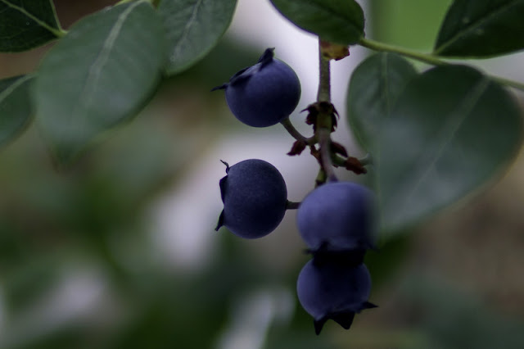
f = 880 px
object width the ripe blueberry seen at (263, 92) (inches) ... 0.5
the ripe blueberry seen at (263, 92) z-depth (inches) ... 5.8
